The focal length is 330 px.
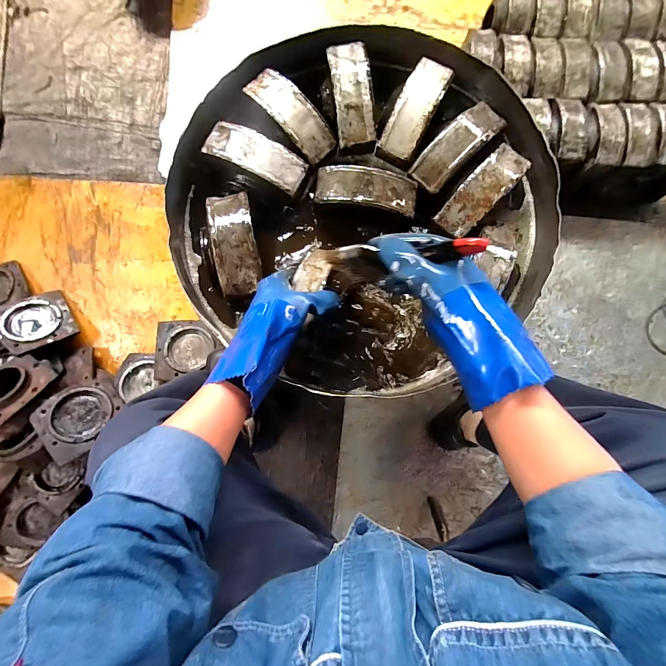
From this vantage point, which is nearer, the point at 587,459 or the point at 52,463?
the point at 587,459

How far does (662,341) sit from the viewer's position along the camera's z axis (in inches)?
32.85

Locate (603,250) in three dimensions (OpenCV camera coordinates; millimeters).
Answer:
(697, -213, 851)

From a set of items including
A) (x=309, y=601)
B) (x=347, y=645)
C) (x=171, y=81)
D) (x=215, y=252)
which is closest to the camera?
(x=347, y=645)

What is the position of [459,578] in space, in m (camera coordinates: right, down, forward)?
(0.083, 0.160, 0.216)

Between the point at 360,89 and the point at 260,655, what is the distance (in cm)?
67.2

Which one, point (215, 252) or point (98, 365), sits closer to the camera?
point (215, 252)

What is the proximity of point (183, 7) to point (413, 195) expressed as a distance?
43.46 inches

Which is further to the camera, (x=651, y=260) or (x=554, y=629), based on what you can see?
(x=651, y=260)

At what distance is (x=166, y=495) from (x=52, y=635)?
0.10 metres

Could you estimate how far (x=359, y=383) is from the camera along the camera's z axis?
1.723 feet

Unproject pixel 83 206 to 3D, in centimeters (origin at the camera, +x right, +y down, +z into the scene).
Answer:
(-72.9, -37.1, 96.6)

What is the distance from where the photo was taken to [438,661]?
19.2 cm

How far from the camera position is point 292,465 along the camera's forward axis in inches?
32.48

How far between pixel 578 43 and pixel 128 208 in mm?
1236

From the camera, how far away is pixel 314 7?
1.04 metres

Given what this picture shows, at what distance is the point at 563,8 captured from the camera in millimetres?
803

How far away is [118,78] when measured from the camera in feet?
3.32

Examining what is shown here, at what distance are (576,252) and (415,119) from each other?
0.63m

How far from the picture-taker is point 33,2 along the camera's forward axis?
106.7 centimetres

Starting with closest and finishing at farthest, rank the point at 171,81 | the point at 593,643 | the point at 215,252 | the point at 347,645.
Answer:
1. the point at 593,643
2. the point at 347,645
3. the point at 215,252
4. the point at 171,81

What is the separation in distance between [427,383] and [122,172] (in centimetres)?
105.0

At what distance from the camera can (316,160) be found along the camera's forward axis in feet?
1.75
